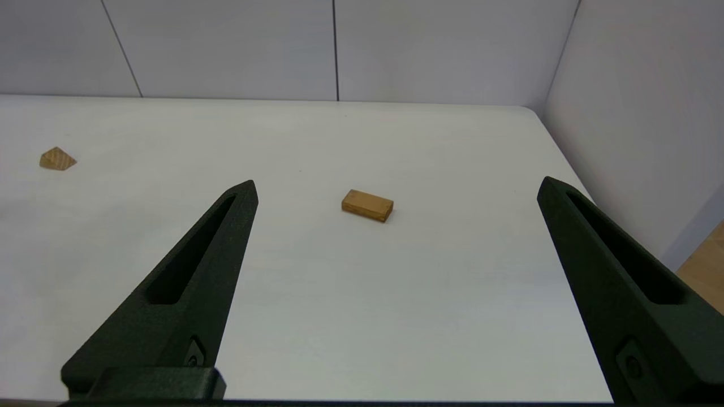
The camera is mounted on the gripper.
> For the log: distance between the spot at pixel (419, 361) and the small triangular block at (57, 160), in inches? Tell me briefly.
My estimate is 23.3 in.
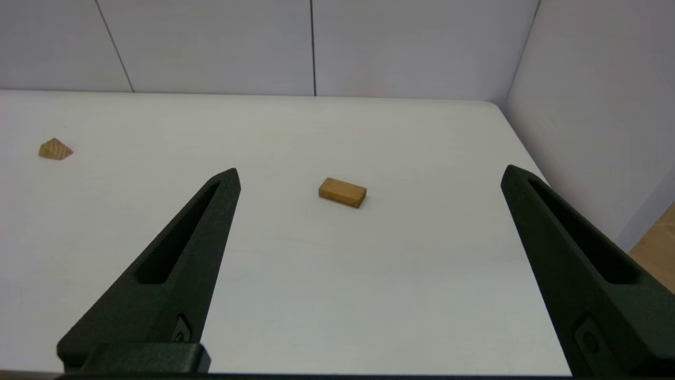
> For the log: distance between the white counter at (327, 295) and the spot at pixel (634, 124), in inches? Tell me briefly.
My estimate is 15.5 in.
